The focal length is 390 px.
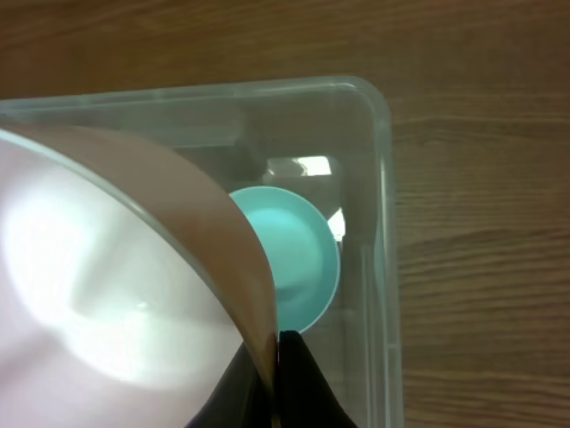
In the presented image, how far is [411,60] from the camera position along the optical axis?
1.185ft

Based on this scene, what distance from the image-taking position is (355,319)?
0.345 m

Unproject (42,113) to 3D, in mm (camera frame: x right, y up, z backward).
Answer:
(-161, 66, -246)

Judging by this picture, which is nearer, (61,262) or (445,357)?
(61,262)

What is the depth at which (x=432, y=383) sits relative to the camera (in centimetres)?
33.4

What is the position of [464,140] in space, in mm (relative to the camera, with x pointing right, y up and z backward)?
(160, 65, -350)

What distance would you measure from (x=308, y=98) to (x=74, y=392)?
0.197 meters

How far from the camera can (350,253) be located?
0.351 meters

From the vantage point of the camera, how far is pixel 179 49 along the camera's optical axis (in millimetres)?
385

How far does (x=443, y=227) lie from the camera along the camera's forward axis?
13.58 inches

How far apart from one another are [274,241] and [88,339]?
209 mm

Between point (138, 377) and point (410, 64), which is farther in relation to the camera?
point (410, 64)

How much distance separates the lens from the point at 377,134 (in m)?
0.225

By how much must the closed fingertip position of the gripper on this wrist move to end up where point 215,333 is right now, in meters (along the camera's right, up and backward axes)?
(-0.018, -0.004, -0.030)

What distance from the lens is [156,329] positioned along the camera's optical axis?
0.428 ft

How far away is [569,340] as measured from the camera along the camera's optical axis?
32.7cm

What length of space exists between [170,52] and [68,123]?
16.9cm

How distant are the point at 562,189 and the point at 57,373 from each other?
387mm

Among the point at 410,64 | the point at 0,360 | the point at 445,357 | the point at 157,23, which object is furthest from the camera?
the point at 157,23

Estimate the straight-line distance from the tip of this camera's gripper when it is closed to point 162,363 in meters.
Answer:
0.054

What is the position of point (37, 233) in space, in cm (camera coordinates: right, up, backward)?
(-7.9, -0.6, -11.9)

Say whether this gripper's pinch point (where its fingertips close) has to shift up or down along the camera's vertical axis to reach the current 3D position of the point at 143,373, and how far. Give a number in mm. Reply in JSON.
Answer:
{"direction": "down", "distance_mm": 21}

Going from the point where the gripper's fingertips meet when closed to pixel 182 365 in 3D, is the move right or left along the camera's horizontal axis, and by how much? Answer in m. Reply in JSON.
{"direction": "left", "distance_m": 0.030}

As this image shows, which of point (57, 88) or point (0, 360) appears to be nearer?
point (0, 360)

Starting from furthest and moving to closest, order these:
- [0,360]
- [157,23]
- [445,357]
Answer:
[157,23]
[445,357]
[0,360]

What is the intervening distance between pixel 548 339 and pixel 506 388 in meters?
0.053

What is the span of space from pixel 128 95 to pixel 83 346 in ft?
0.544
